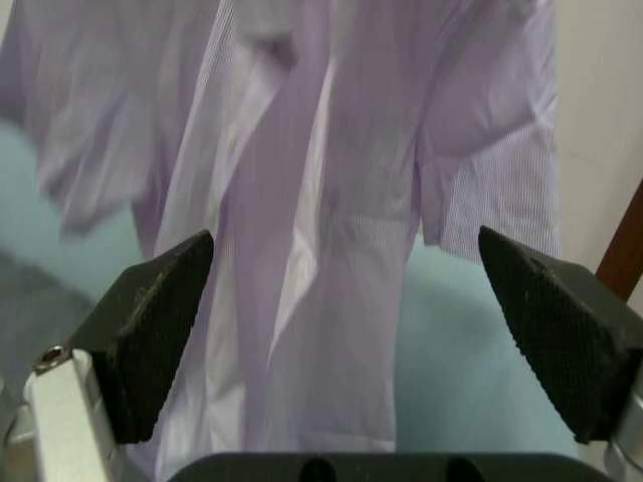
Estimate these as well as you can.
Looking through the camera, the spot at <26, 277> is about 474 mm away.
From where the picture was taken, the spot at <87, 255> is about 455 mm away.
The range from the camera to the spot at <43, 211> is 466 mm.
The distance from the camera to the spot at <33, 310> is 467 mm.
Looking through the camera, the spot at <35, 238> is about 469 mm away.
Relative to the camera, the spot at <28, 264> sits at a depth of 474 mm.
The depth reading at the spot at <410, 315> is 584 mm.
